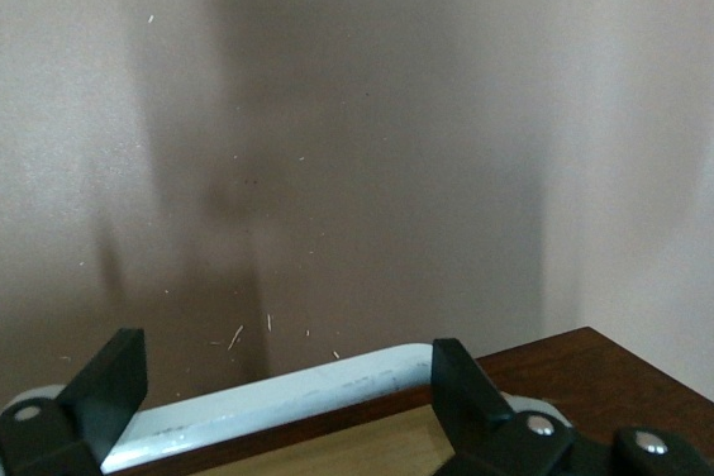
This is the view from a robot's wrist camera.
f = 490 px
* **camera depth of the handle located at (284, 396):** 13.5 cm
